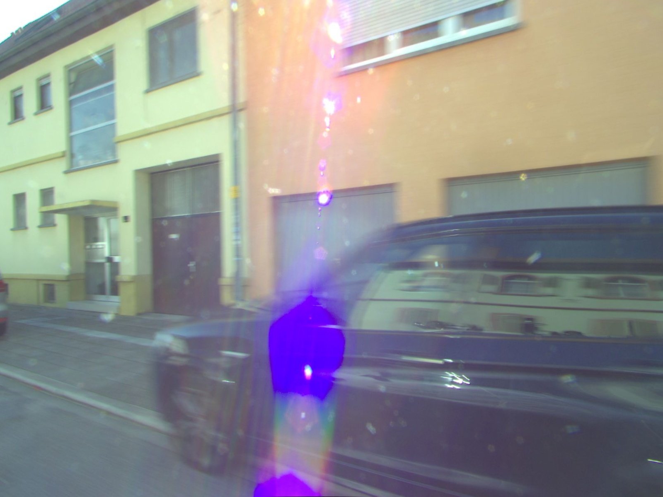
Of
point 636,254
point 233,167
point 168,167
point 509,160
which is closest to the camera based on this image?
point 636,254

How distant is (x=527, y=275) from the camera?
184cm

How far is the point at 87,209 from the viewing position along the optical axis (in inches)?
375

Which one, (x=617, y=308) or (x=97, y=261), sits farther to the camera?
(x=97, y=261)

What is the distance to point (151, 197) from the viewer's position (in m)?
9.46

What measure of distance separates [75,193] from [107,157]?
5.29ft

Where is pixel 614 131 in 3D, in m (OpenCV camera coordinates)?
(3.30, -1.31, 4.96)

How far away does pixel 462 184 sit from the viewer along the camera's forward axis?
5.97 meters

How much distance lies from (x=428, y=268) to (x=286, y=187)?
538cm

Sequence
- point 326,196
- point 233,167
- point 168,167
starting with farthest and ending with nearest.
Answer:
point 168,167 > point 233,167 > point 326,196

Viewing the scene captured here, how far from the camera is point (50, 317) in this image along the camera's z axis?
9078 mm

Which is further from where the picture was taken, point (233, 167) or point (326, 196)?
point (233, 167)

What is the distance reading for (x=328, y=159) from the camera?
22.1 feet

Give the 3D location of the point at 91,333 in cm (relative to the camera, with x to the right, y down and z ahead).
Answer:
(-439, 149, 720)

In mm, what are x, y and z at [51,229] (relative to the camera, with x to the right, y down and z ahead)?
(-7663, -495, 10774)

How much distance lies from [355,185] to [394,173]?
2.10 ft

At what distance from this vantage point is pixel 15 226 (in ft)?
38.5

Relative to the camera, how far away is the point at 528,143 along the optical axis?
17.6ft

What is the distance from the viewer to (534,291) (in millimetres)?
1892

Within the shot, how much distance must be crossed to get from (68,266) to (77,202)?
91.6 inches

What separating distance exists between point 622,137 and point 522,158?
104 cm

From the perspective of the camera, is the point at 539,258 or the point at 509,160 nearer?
the point at 539,258

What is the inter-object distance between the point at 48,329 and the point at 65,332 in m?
0.50
